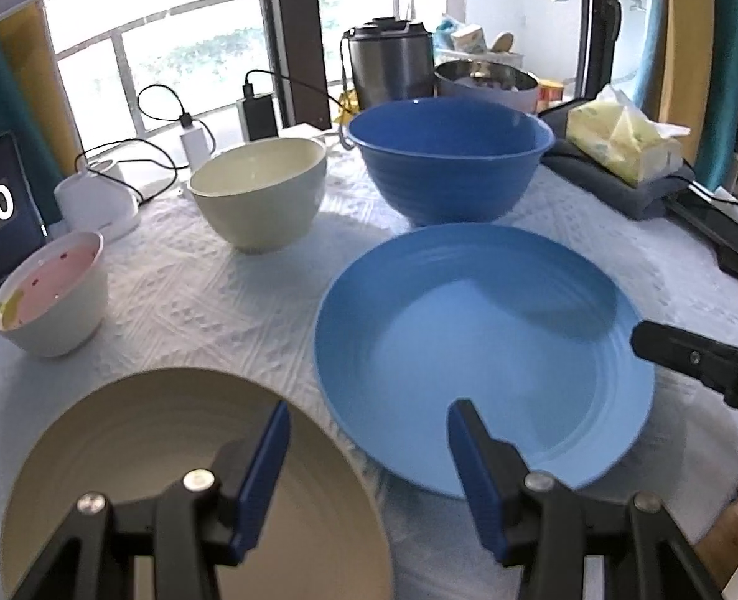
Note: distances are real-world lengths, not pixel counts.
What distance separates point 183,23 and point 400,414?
6.627 feet

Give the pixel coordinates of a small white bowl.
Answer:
(51,298)

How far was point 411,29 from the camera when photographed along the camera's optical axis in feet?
0.979

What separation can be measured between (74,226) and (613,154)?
612 millimetres

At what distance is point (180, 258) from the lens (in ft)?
1.013

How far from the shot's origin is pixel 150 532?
60mm

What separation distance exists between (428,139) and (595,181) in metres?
0.184

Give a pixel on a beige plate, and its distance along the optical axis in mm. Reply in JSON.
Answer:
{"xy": [295, 565], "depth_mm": 130}

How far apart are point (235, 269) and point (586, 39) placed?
42.11 inches

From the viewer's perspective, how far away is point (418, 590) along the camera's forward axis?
0.123m

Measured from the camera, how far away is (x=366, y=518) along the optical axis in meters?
0.126

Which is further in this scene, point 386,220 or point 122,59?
point 122,59

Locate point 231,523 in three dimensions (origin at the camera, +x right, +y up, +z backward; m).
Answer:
(-0.029, -0.047, -0.066)

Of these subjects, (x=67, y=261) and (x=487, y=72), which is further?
(x=487, y=72)

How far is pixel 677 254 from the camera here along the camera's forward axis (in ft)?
0.870

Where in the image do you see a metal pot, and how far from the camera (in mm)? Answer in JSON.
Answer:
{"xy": [390, 61], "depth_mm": 313}

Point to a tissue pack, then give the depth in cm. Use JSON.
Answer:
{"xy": [623, 142], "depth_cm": 31.1}

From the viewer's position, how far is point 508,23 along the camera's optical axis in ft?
6.134

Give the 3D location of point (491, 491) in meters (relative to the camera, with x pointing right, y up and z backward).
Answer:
(0.026, -0.041, -0.071)

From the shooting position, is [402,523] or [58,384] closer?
[402,523]

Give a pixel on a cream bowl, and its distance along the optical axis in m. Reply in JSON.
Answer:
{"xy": [259, 192], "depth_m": 0.249}

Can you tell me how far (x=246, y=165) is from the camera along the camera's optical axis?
330mm

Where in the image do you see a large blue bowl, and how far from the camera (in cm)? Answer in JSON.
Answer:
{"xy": [449, 161], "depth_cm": 22.2}
